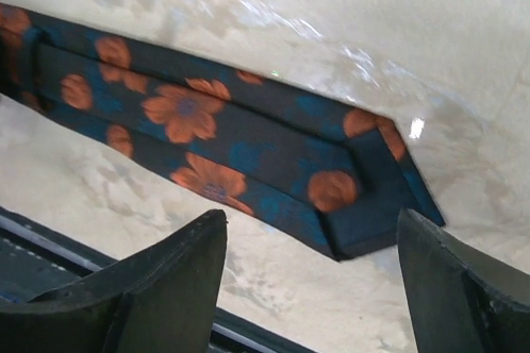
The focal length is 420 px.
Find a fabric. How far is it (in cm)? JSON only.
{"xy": [320, 167], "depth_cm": 19.7}
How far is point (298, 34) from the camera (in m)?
0.194
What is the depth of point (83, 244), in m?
0.309
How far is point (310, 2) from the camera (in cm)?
18.7
